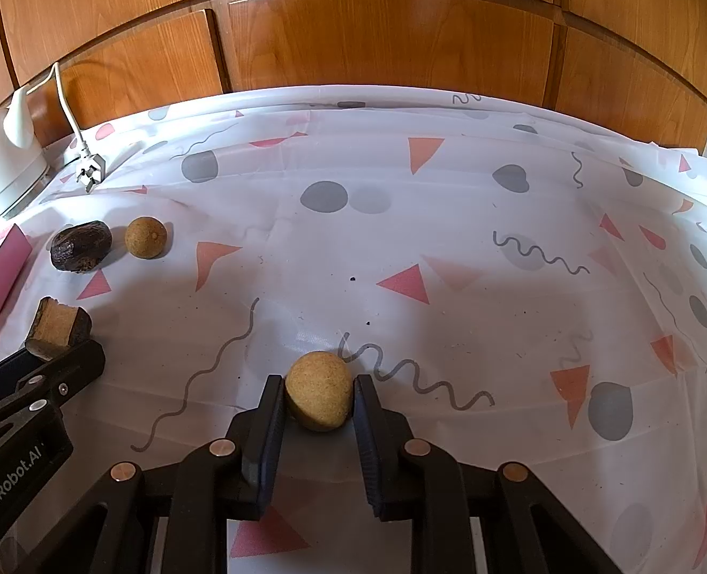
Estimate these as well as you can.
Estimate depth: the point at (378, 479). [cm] 7 cm
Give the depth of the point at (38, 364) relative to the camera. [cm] 10 cm
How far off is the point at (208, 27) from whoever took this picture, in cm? 25 cm
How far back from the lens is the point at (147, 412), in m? 0.11 m
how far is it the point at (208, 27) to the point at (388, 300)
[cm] 36 cm
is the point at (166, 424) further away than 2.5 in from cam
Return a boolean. true
